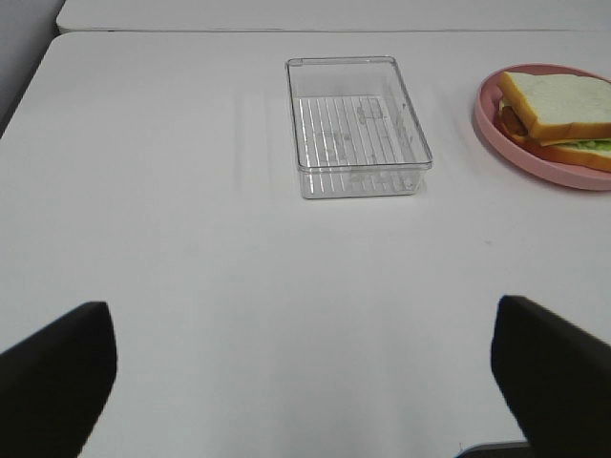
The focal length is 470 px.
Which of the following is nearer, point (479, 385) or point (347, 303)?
point (479, 385)

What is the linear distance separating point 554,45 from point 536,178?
0.960 ft

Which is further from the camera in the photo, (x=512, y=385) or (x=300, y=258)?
(x=300, y=258)

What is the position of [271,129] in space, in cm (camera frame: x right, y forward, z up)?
(-3.7, 55.0, 9.2)

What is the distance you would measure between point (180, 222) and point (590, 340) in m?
0.40

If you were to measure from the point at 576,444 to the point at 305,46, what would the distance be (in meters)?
0.64

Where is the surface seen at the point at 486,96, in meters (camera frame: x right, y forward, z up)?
(0.221, 0.574, 0.135)

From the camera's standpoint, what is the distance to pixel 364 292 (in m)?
0.41

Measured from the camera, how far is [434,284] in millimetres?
419

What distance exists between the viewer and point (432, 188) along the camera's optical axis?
497mm

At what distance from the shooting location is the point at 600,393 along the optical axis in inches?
3.26

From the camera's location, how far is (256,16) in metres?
0.72

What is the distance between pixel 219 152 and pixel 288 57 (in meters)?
0.21

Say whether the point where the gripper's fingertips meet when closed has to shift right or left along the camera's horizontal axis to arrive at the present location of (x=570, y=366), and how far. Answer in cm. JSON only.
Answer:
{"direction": "right", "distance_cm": 5.1}

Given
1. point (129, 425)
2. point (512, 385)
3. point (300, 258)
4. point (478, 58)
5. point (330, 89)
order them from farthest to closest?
point (478, 58), point (330, 89), point (300, 258), point (129, 425), point (512, 385)

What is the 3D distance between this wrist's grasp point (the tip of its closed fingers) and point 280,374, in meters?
0.26

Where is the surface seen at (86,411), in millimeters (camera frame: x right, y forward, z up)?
(-48, 105, -45)

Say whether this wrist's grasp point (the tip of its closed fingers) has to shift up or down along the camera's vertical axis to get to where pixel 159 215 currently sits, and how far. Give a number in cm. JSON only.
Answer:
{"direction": "up", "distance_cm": 2.5}

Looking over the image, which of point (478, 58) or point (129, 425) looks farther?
point (478, 58)

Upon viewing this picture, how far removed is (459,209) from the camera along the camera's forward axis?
478 millimetres

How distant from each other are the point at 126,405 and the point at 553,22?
769 mm

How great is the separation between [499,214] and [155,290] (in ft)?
1.11

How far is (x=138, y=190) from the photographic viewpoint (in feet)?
1.58

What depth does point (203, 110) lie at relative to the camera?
1.868 ft

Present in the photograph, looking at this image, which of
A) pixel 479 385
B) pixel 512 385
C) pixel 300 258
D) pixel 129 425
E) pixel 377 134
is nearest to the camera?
pixel 512 385

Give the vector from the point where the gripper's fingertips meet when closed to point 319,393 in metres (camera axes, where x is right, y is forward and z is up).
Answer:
(0.012, 0.232, -0.107)

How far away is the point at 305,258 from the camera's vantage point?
0.43 meters
